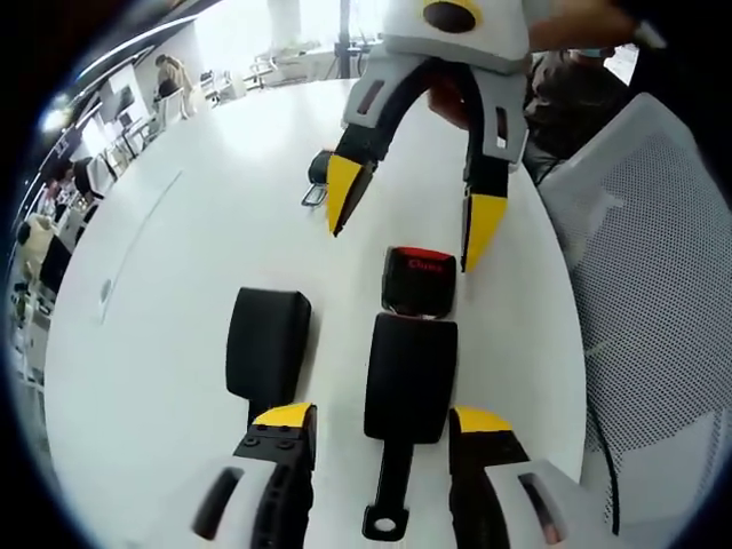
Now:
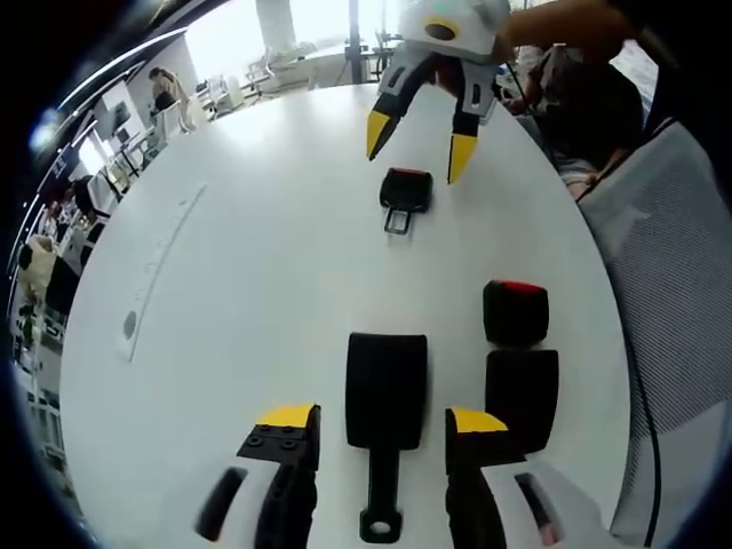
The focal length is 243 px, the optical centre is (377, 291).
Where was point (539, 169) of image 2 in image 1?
hidden
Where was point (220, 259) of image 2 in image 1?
[175, 231]
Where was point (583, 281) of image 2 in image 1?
[526, 262]
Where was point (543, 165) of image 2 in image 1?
hidden
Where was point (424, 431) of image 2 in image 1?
[298, 394]
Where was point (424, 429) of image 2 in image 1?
[298, 391]
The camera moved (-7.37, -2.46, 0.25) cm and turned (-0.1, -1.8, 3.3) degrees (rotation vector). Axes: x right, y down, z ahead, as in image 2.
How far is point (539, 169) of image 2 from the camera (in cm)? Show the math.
In image 1: hidden, so can't triangulate
Estimated depth ≈ 26.7 cm
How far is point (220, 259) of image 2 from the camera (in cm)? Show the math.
In image 1: (175, 231)
Lens distortion: too large to triangulate
Estimated depth ≈ 20.7 cm
